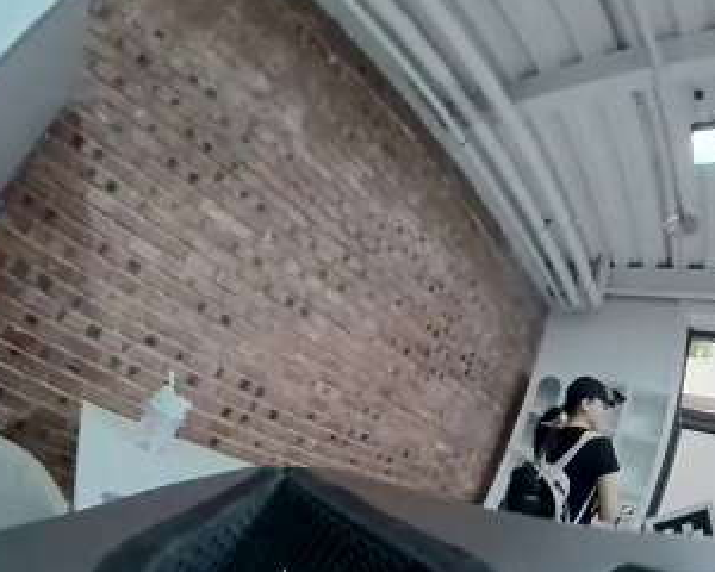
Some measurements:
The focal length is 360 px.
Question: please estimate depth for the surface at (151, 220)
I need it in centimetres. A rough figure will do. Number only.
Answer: 98

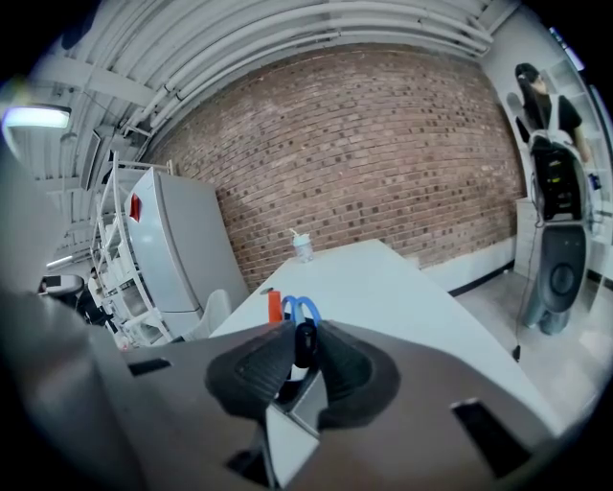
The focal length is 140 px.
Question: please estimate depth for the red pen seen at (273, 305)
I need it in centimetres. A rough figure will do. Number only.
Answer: 14

